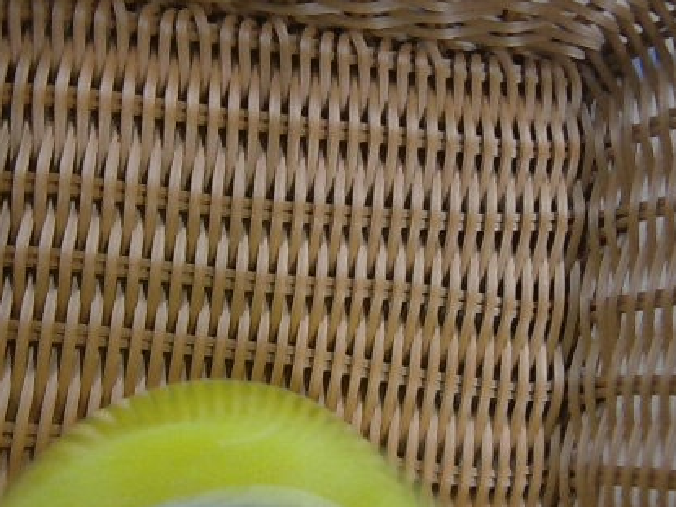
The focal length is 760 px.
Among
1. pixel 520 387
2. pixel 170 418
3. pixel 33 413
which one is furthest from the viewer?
pixel 520 387

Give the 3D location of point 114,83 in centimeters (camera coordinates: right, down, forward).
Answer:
(-5.8, -4.4, 19.9)

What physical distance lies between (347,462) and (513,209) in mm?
96

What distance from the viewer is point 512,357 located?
0.212 meters

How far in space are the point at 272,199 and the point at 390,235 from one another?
3.3 centimetres

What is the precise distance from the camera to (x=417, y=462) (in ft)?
0.674

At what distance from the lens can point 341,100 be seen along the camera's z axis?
0.209 metres

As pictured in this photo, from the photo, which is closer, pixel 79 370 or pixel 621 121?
pixel 79 370

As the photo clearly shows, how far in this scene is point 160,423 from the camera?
154mm

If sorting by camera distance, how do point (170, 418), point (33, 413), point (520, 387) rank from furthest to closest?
point (520, 387), point (33, 413), point (170, 418)

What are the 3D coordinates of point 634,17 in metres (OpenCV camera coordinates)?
(0.080, -0.064, 0.203)

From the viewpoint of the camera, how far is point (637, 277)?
20.3cm

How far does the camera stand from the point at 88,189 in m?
0.194

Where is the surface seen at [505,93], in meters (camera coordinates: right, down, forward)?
(0.048, -0.046, 0.218)

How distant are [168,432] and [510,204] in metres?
0.115

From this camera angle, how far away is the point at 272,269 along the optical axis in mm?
204

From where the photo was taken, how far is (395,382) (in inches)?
8.08

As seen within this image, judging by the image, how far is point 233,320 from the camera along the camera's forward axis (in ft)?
0.657

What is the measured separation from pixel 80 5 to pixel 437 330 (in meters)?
0.127

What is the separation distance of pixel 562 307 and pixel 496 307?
20 mm

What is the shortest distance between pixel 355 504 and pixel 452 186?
9.7 centimetres

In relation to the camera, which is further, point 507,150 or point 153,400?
point 507,150
